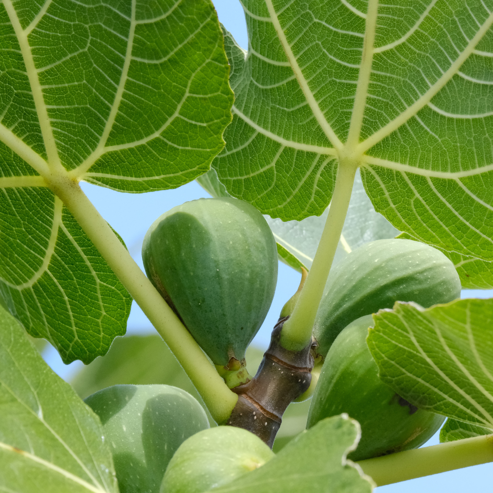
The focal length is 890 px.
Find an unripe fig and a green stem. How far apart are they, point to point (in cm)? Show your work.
Unripe fig: pixel (214, 272), depth ~ 24.9 cm
Green stem: pixel (149, 299), depth ~ 24.9 cm
Offset in the image plane ~ 2.0 cm
Depth offset = 24.9 - 24.9 = 0.0 cm
Straight-line distance = sqrt(offset in the image plane**2 + depth offset**2) = sqrt(2.0**2 + 0.0**2) = 2.0 cm
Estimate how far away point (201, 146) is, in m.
0.254
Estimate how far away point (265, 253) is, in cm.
25.7
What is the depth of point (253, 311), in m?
0.256
